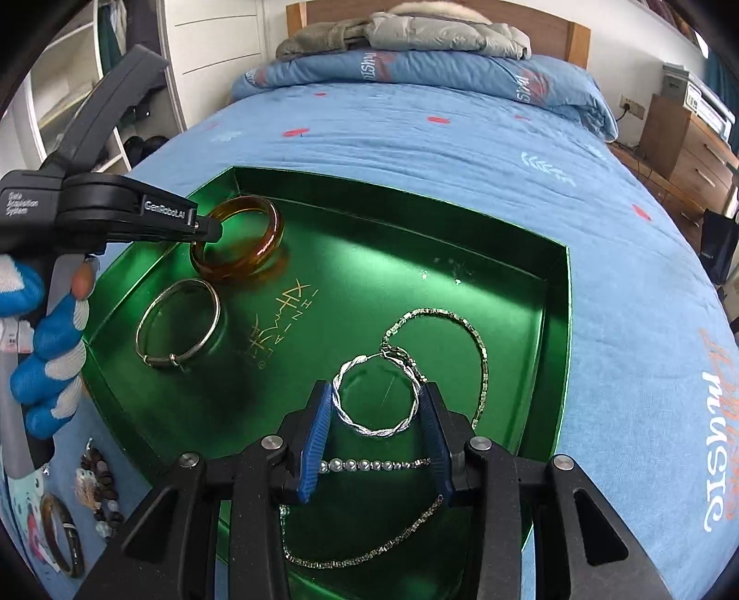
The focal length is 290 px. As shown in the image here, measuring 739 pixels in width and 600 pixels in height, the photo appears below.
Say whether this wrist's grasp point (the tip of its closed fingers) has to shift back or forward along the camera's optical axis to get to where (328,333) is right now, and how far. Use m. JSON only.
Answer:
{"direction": "forward", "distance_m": 0.022}

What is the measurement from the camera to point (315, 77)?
79.0cm

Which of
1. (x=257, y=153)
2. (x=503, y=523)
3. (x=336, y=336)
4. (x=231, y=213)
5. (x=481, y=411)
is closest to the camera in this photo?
(x=503, y=523)

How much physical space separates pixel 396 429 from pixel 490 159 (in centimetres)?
35.3

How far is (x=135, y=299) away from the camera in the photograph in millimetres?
171

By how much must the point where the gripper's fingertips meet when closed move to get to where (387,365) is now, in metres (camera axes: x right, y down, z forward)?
(0.004, -0.012, 0.010)

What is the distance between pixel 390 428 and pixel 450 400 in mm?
31

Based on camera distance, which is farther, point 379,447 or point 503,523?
point 379,447

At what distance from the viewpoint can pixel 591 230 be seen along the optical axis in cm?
22.5

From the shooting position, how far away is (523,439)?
11.0 cm

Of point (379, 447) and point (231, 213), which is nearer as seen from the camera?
point (379, 447)

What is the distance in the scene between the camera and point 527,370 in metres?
0.135

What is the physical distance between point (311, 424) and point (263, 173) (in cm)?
22.5

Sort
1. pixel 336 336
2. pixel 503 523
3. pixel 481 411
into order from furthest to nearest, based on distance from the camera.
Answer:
1. pixel 336 336
2. pixel 481 411
3. pixel 503 523

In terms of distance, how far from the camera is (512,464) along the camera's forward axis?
6.4 centimetres

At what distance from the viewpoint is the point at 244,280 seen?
6.96 inches

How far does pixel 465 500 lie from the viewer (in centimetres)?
6.2

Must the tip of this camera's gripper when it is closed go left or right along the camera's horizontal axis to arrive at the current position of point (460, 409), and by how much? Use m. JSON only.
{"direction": "right", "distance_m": 0.038}

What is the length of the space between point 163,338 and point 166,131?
153.7 cm

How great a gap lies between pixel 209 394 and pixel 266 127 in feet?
1.685

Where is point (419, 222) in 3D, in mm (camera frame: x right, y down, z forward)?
(30, -65, 191)

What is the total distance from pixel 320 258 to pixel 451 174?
0.189m

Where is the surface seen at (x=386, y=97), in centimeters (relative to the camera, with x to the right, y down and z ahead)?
(2.5, -54.6, 56.0)

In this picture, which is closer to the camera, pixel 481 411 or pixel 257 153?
pixel 481 411

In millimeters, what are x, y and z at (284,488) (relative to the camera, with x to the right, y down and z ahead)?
(-24, 45, 62)

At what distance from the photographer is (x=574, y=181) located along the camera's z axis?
0.303 m

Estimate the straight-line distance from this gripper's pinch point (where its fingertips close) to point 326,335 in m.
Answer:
0.044
